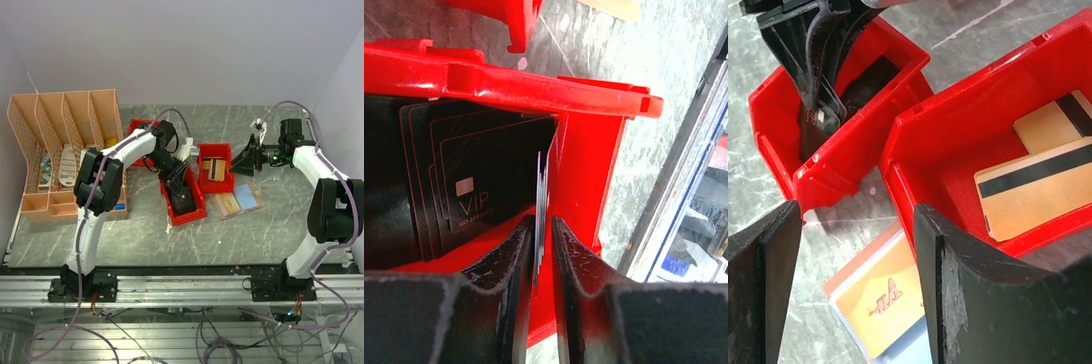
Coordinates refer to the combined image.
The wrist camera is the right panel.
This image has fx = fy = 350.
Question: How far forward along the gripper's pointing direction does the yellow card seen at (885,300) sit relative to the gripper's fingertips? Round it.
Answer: 1cm

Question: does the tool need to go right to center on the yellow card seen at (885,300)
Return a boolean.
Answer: true

